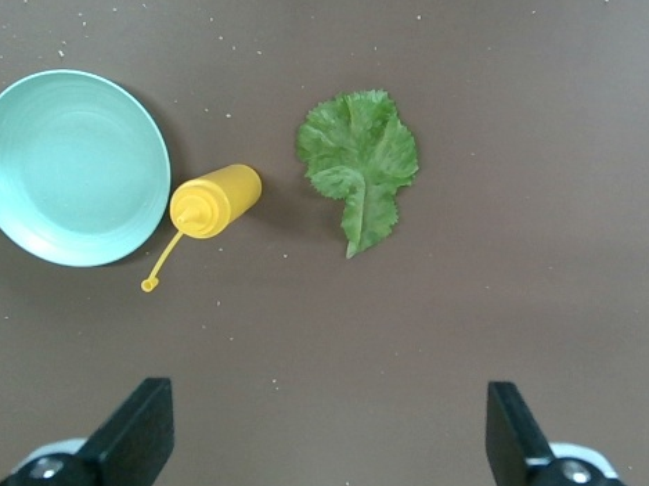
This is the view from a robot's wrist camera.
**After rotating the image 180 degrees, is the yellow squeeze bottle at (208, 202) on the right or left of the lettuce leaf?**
right

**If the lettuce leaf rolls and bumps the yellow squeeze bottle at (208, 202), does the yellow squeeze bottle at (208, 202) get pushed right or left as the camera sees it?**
left

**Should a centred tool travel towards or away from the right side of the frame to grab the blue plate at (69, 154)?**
away from

